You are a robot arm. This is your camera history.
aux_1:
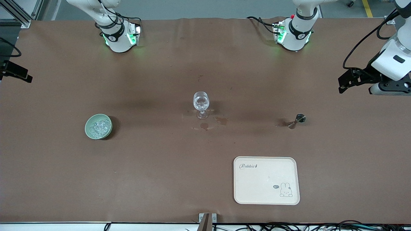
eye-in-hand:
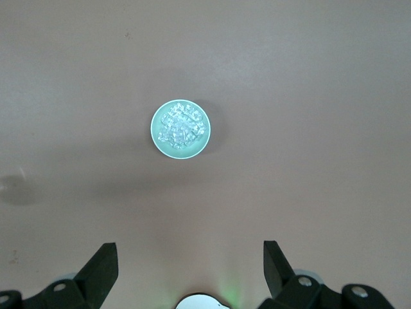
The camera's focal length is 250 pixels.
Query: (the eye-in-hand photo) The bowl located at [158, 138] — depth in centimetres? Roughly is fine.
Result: The camera is 58 centimetres from the bowl located at [158, 138].
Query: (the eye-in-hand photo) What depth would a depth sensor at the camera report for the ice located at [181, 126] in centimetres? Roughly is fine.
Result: Estimated at 58 centimetres.
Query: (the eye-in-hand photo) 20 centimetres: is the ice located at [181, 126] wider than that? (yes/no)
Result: no
